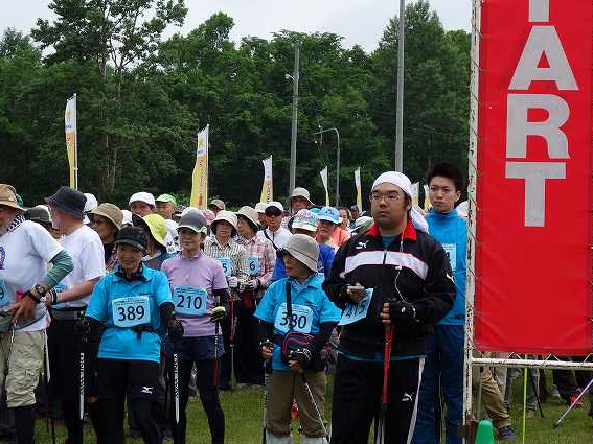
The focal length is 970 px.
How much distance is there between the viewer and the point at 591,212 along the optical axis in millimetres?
5455

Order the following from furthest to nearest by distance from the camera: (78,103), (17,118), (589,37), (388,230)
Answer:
(17,118) > (78,103) > (388,230) > (589,37)

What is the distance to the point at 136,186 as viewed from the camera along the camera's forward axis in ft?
211

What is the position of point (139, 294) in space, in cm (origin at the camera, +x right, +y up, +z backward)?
(-120, -55, -742)

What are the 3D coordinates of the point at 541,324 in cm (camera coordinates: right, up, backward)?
(137, -58, -560)

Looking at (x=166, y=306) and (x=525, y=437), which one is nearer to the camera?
(x=166, y=306)

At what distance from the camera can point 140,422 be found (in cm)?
730

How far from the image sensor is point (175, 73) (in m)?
77.6

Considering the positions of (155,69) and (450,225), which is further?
(155,69)

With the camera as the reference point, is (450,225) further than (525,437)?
No

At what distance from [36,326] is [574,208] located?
4310 mm

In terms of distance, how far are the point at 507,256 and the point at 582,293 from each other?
0.45m

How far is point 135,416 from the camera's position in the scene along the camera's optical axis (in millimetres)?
7313

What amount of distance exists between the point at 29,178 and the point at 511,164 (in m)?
73.4

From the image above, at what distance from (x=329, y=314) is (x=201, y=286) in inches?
55.0

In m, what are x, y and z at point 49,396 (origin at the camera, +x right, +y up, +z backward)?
(-2.31, -1.64, -9.03)

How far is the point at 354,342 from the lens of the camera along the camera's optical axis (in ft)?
21.0

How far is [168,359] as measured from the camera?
8865 mm

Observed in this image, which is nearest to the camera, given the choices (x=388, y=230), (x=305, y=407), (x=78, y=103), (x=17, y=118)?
(x=388, y=230)

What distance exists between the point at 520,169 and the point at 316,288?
2517 mm

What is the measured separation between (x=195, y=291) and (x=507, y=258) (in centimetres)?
343

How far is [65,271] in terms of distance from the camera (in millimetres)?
7456

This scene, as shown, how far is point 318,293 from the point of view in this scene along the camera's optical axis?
7559 millimetres
